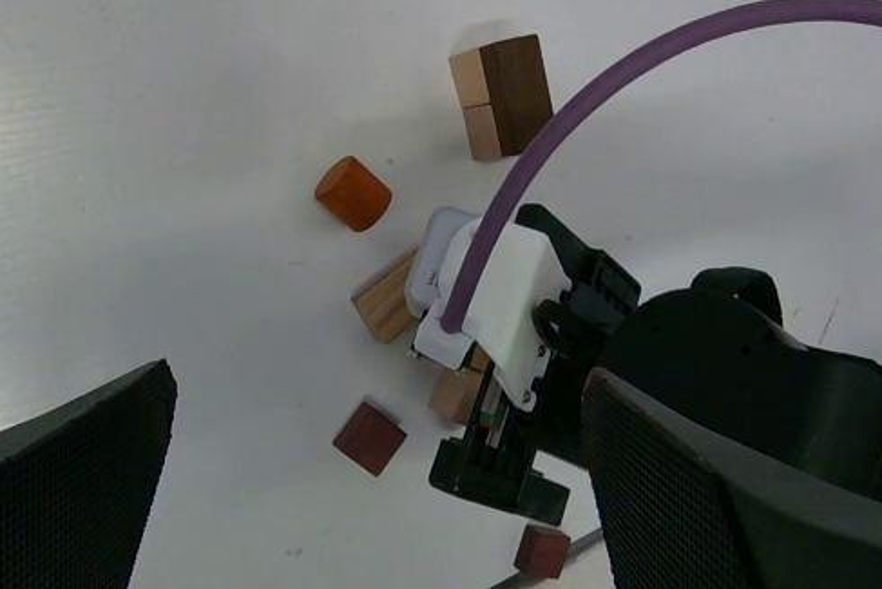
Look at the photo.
Q1. If you crop this photo a little at a time from the top edge, which of the small reddish-brown cube at [370, 439] or the orange cylinder at [350, 191] gets cut off first?
A1. The orange cylinder

Q2. If the image is revealed gradually from the bottom up, which of the small reddish-brown cube at [370, 439] or the orange cylinder at [350, 191] appears last?
A2. The orange cylinder

